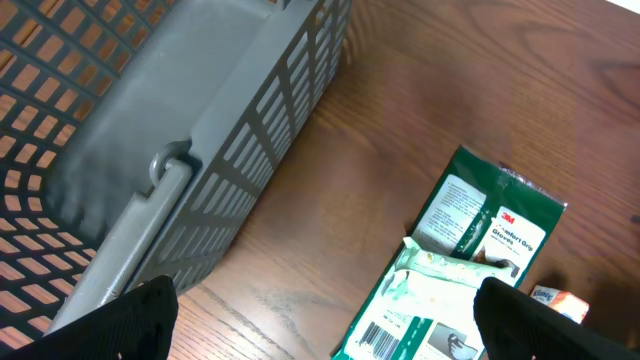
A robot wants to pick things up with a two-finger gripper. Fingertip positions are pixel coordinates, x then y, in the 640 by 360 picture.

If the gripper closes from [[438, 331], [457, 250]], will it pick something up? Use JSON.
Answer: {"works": true}

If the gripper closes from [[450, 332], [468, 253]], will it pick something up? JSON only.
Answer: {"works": true}

